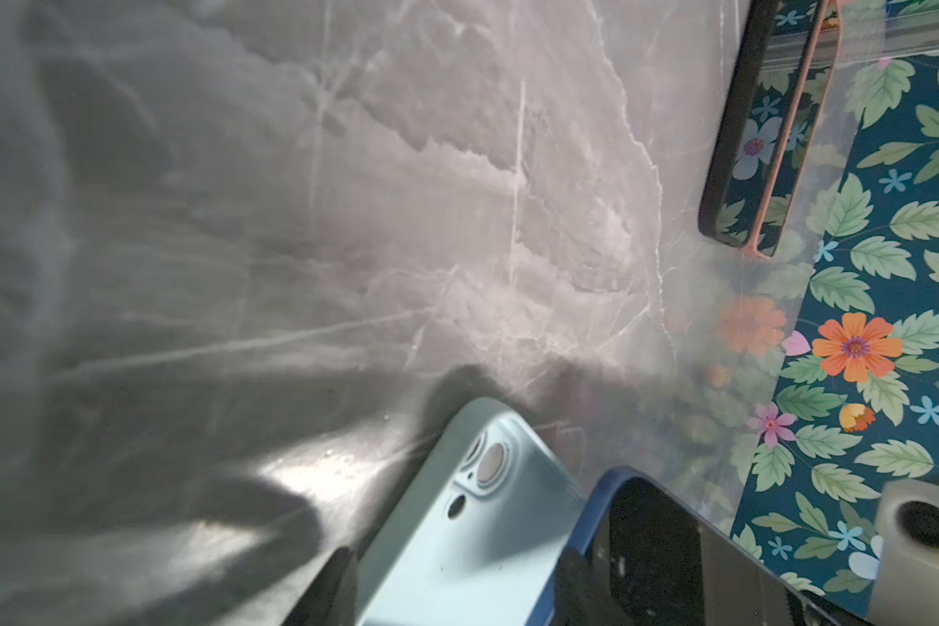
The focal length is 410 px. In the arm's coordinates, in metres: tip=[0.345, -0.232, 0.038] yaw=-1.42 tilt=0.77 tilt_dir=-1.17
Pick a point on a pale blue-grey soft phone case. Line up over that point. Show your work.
Pale blue-grey soft phone case: pixel (460, 558)
Spot straight below the gripper: (402, 527)
Gap right in the image ≈ 0.025 m
Gap up in the image ≈ -0.029 m
Image right, in the arm's axes = (cos(yaw), sin(yaw)) = (cos(-1.42), sin(-1.42)) = (0.150, -0.989)
Image up, in the arm's axes = (-sin(yaw), cos(yaw)) = (0.989, 0.150)
Move = gap right × image right + gap up × image up = 0.025 × (0.150, -0.989) + (-0.029) × (0.989, 0.150) = (-0.025, -0.029) m
Target = tip + move = (0.345, -0.232) + (-0.025, -0.029) = (0.320, -0.261) m
Distance to move = √((-0.025)² + (-0.029)²) = 0.038 m
Lined up before the move (within 0.02 m)? 0.038 ≥ 0.02, so no
